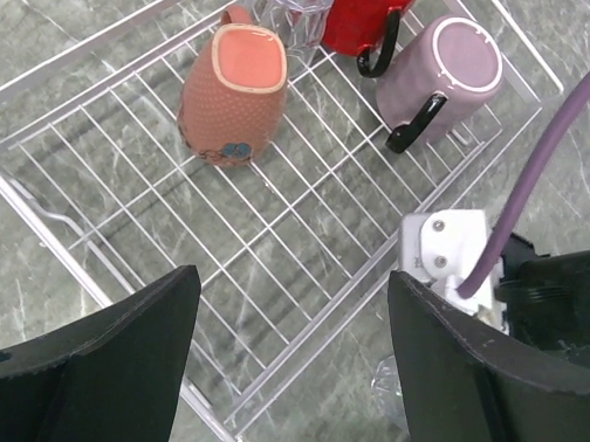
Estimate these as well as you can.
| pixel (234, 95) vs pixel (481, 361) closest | Pixel (481, 361). |
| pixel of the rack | (289, 234) |
